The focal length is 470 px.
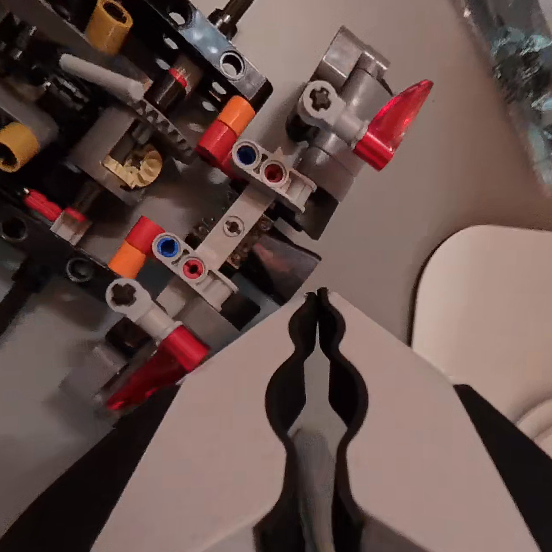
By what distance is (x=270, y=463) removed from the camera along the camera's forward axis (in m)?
0.074

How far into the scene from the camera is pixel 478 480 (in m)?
0.068

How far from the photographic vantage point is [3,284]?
14.2 cm

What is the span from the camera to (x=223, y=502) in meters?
0.068

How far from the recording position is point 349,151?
131 millimetres

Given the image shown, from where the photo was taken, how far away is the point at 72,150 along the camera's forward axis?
0.126 meters
